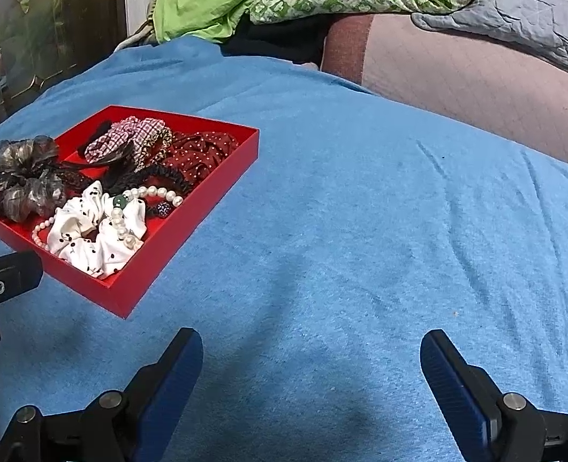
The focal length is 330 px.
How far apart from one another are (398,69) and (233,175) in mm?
452

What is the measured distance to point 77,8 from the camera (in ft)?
2.558

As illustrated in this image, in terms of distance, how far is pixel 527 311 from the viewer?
8.44 inches

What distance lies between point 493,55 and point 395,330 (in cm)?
59.4

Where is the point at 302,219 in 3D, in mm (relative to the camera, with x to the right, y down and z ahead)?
(16, -10, 289)

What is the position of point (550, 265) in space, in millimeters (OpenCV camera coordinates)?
(273, 33, 256)

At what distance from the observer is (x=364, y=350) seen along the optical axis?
0.636 feet

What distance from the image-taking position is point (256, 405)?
165 millimetres

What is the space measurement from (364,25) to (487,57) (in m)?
0.256

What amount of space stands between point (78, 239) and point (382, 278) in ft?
0.765

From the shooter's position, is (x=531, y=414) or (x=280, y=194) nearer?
(x=531, y=414)

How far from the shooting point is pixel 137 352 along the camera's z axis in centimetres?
18.4

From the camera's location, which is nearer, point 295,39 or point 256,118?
point 256,118

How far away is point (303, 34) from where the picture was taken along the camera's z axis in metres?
0.648

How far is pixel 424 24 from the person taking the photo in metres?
0.514

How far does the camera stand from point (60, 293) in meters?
0.210

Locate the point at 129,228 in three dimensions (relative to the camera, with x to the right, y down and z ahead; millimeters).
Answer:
(-119, -3, 234)

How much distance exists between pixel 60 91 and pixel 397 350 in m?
0.776

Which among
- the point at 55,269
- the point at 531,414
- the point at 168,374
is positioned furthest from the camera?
the point at 55,269

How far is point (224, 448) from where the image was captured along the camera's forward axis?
0.145m

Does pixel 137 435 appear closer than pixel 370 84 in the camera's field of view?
Yes

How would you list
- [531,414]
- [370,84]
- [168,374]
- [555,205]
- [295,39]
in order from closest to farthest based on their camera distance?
[531,414] → [168,374] → [555,205] → [370,84] → [295,39]

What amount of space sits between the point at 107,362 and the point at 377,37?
672mm
